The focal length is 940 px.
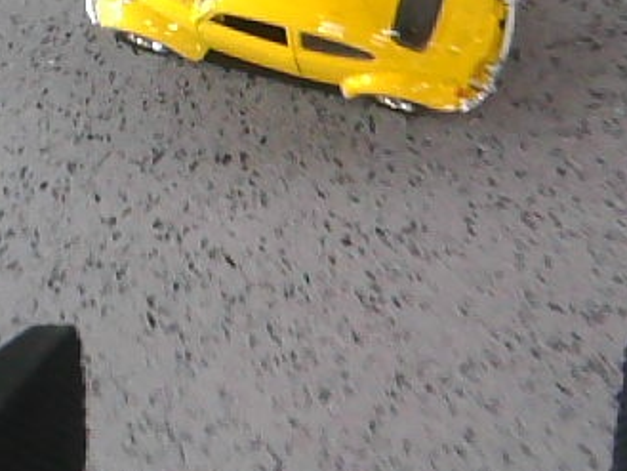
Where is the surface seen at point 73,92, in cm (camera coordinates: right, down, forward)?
(-6.6, -4.0, 26.1)

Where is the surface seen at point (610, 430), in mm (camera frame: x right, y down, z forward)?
(75, 49, 237)

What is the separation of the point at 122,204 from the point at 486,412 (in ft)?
0.362

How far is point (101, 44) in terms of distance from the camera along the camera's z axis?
0.859ft

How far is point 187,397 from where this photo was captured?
24.8 cm

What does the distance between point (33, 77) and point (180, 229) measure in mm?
60

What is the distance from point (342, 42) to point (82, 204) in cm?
8.5

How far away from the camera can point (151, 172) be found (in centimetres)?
25.6

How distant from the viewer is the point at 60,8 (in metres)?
0.264

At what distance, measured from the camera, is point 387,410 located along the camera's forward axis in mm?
243

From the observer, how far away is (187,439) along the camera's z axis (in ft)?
0.810

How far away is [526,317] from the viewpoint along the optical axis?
0.242 metres

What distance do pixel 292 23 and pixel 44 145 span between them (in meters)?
0.082

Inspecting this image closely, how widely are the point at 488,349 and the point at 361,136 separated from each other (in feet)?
0.214

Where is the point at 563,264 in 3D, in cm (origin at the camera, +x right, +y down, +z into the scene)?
(6.5, 0.7, 24.2)

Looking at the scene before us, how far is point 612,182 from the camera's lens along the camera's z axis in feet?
0.799

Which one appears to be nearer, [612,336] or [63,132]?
[612,336]

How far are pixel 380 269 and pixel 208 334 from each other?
4.8cm

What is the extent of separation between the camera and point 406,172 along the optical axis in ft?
0.817
